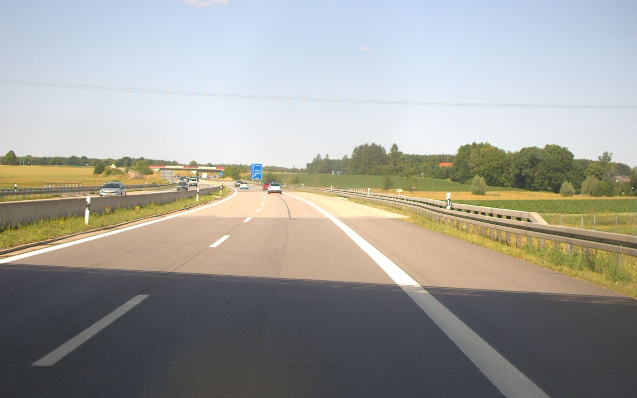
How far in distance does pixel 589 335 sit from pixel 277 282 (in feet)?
23.1

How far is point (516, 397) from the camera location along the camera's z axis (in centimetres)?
815

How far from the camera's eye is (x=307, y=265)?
2128cm

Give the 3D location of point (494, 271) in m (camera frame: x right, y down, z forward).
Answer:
(3.10, 1.33, 19.78)

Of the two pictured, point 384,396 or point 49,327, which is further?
point 49,327

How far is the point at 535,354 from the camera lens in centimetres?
1024

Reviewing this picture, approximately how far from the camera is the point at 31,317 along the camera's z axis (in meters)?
13.0

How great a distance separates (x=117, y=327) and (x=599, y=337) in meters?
4.97

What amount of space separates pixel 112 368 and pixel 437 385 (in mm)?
2665

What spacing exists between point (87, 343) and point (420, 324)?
3.71m

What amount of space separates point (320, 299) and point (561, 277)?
5516 mm

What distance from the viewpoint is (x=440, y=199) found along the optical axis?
159 ft

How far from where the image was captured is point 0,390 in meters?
8.32

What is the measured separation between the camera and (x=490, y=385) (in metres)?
8.72

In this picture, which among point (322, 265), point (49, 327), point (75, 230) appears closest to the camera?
point (49, 327)

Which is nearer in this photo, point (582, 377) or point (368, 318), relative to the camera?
point (582, 377)

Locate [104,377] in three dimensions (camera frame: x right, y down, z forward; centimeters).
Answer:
(-168, 144, 900)

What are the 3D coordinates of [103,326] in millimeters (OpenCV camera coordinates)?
(-2259, 1388, 12066)

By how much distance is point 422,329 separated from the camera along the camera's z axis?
1202 cm

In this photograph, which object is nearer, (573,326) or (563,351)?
(563,351)

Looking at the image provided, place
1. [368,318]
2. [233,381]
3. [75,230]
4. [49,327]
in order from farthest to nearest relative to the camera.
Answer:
[75,230]
[368,318]
[49,327]
[233,381]

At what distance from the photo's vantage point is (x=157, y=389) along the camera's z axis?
332 inches

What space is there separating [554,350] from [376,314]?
3.21 metres
